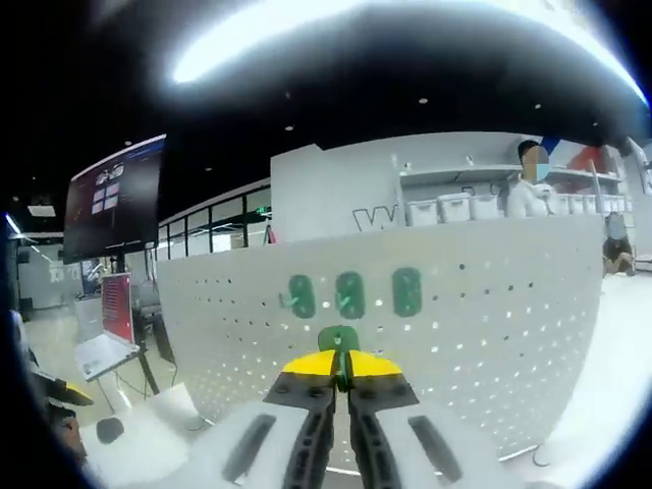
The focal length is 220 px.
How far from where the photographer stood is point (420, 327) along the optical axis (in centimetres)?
17.9

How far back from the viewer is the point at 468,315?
0.543ft

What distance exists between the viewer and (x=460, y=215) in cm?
180.7

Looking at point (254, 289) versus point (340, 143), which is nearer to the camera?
point (254, 289)

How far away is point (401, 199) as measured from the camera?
1.930 metres

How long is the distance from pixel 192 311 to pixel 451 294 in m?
0.354

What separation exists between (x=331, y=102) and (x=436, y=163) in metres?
1.506

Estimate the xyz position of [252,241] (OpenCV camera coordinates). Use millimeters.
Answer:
(-1666, -157, 3901)

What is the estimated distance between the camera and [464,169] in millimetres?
1835

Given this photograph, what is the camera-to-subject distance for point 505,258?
15.4cm

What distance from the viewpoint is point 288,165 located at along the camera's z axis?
2.852 m

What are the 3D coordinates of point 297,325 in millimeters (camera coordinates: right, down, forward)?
(-43, 79, 215)

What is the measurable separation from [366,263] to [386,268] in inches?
0.74

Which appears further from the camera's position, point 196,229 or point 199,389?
point 196,229

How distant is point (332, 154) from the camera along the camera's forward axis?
279.3 centimetres

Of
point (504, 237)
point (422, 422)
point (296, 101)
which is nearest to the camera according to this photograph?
point (422, 422)

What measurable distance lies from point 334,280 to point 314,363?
0.115 meters

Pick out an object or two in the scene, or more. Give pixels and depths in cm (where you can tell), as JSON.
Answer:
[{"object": "white perforated mounting plate", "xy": [458, 326], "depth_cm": 16.8}, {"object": "green hook assembly", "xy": [337, 338], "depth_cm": 12.2}, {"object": "laptop", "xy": [107, 326]}]
